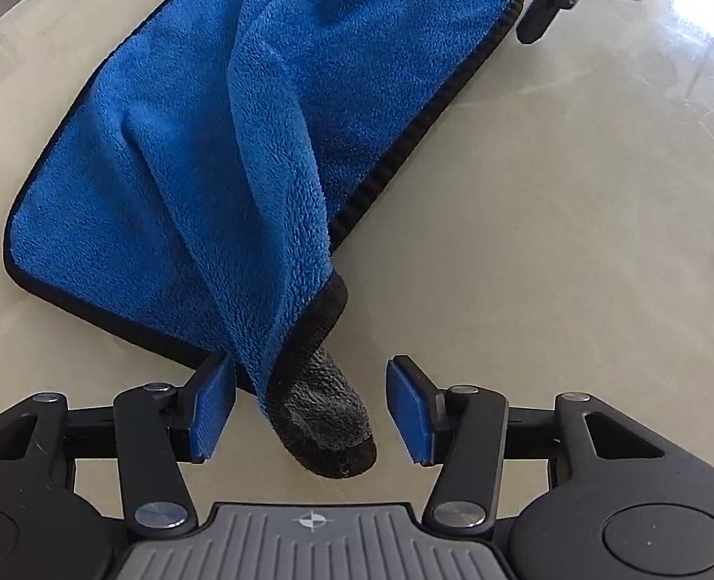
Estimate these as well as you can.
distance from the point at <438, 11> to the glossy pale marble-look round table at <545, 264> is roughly 0.160 m
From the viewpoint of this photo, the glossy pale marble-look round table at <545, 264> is 0.198 m away.
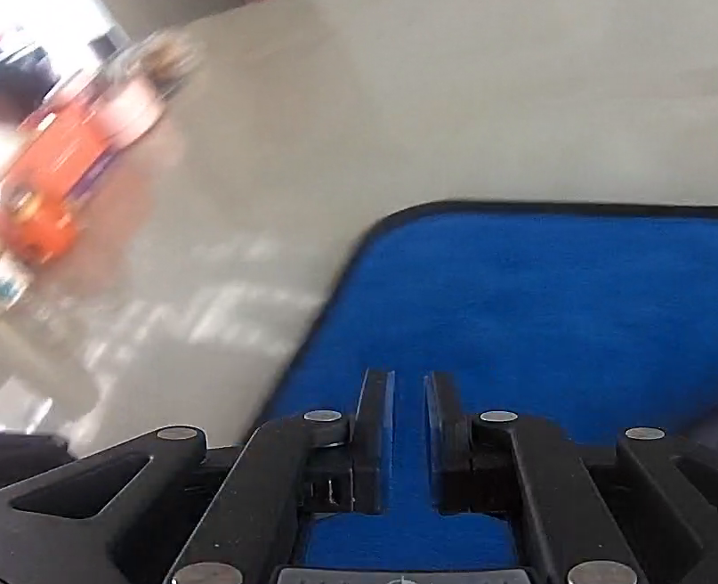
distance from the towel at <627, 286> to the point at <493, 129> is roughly 0.175 m
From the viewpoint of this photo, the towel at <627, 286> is 0.277 m away.
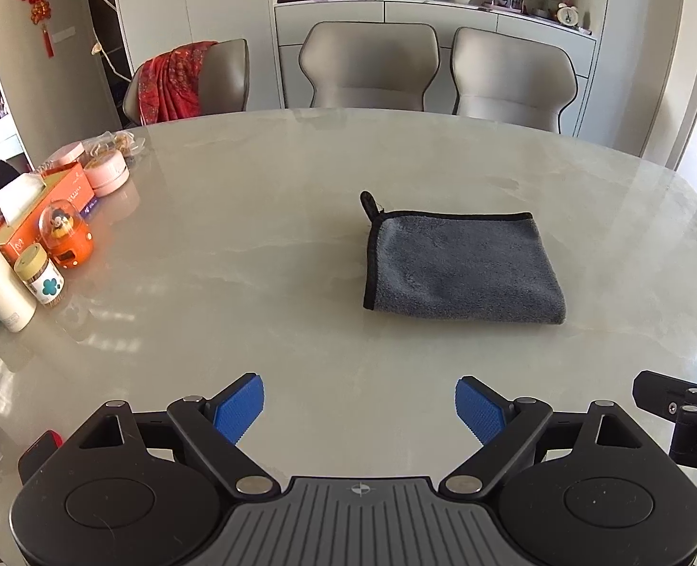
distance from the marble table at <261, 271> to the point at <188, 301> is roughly 0.087 m
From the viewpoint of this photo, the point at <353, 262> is 0.373 m away.
